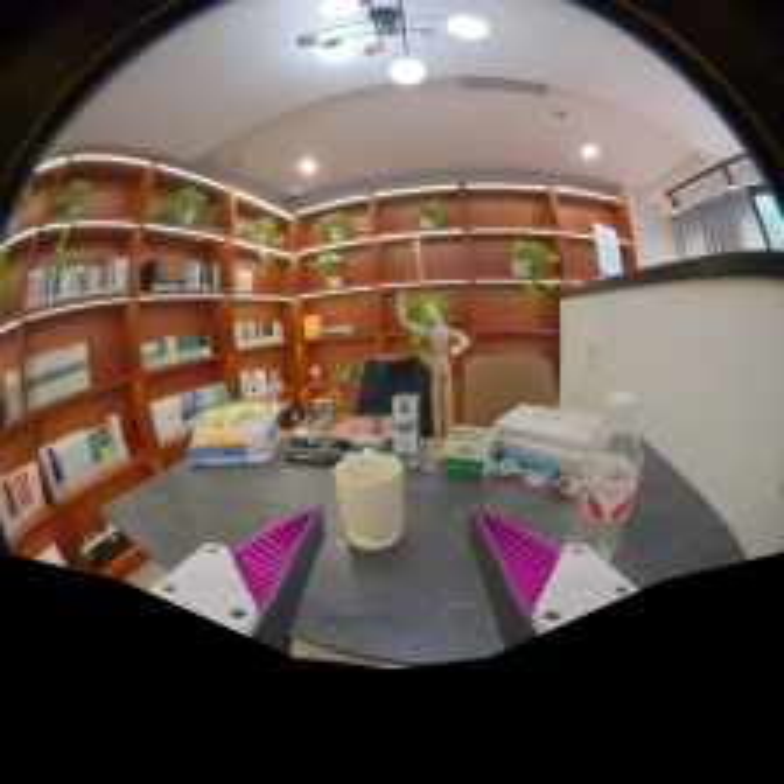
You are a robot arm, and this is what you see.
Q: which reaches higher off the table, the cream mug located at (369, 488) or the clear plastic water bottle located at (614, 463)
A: The clear plastic water bottle
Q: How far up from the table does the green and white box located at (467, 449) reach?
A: Around 0.079 m
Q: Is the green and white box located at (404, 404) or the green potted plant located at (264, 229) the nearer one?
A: The green and white box
